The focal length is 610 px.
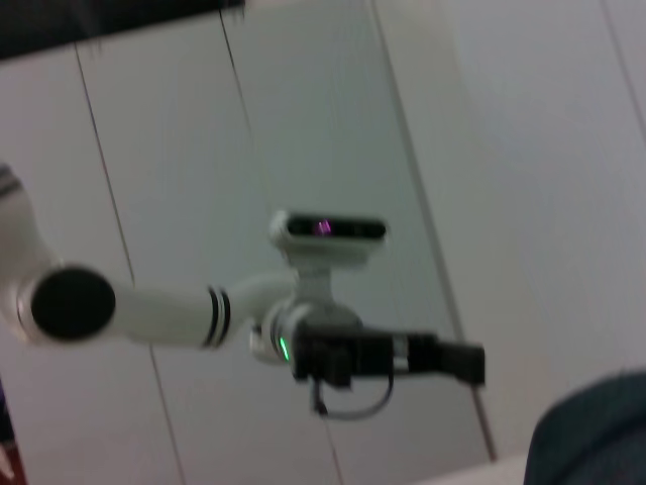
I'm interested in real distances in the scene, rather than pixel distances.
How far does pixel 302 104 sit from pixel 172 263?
49.8 cm

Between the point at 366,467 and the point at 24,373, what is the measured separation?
89.1 cm

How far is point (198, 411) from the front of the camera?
156.4 cm

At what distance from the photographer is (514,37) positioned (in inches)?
29.23

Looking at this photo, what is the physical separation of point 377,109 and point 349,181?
0.178 metres

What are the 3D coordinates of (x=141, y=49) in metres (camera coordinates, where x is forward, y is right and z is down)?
(1.476, -0.450, -0.467)

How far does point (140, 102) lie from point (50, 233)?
0.388m

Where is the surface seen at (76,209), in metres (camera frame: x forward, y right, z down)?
(1.504, -0.619, -0.084)

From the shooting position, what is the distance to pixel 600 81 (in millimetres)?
631

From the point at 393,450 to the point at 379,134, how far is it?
31.50 inches

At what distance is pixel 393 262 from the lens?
58.20 inches

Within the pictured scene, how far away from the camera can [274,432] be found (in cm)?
157.3

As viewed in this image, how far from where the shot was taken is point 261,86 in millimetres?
1454

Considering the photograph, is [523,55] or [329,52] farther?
[329,52]

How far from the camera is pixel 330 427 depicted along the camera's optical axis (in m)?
1.568

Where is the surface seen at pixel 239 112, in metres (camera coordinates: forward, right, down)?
(1.470, -0.216, -0.315)

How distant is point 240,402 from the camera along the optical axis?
1568 millimetres

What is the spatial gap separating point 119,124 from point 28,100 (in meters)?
0.226

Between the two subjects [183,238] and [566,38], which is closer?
[566,38]

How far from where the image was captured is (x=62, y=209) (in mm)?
1503

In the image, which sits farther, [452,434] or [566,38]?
[452,434]
